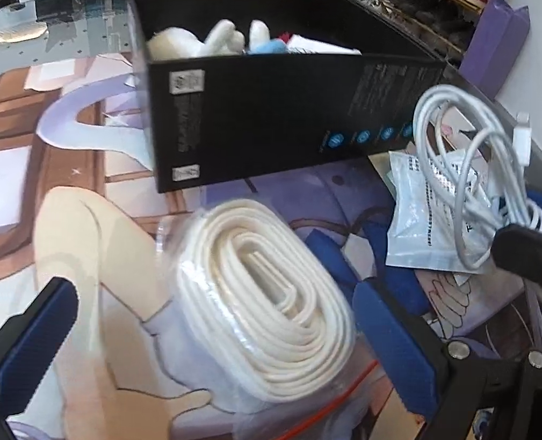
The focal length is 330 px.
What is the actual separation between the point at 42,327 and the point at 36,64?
0.888 ft

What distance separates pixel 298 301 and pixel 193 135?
8.4cm

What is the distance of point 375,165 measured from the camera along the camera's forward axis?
0.208m

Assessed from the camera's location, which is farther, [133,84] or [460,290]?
[133,84]

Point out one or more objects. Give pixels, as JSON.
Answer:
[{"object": "bagged rope", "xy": [267, 300]}]

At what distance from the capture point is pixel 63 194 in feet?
0.486

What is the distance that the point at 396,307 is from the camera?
0.097 m

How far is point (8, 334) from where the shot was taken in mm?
64

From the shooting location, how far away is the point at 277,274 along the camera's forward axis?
130 mm

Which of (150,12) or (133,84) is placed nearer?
(150,12)

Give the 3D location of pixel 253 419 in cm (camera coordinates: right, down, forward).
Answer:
(-0.3, 7.7, 11.0)

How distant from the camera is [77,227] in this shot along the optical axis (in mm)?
140

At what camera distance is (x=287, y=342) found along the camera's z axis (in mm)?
113

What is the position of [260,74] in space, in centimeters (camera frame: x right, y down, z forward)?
(-0.3, -6.0, 12.8)

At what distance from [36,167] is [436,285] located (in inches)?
9.30

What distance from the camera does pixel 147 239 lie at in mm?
146

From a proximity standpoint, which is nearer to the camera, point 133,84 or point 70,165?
point 70,165

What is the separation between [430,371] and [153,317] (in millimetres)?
104
